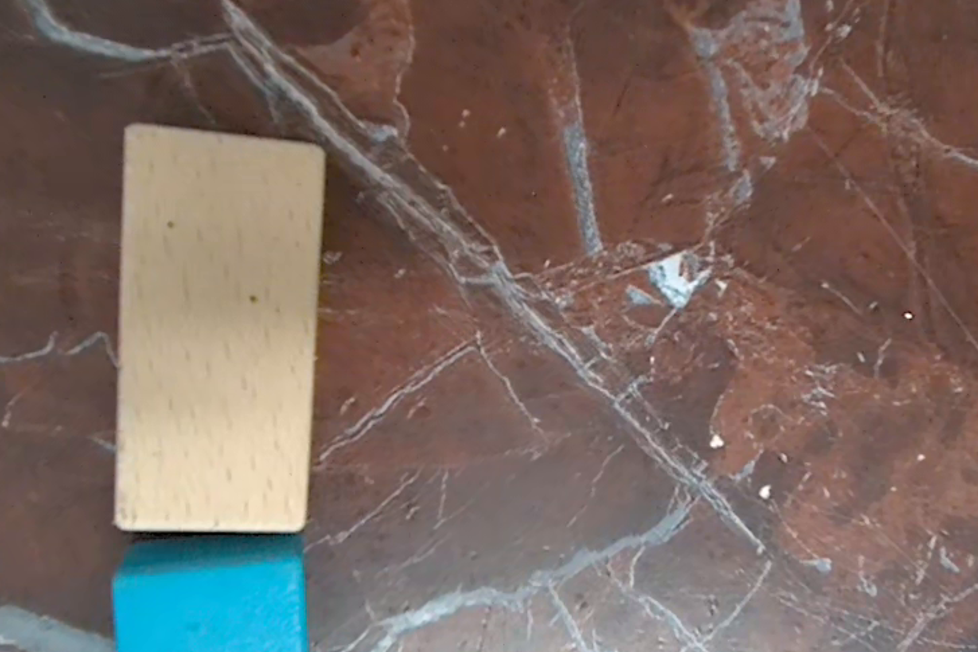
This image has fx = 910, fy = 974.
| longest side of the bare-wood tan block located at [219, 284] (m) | 0.059 |
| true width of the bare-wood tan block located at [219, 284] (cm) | 2.9 |
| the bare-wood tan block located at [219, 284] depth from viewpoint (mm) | 141 |
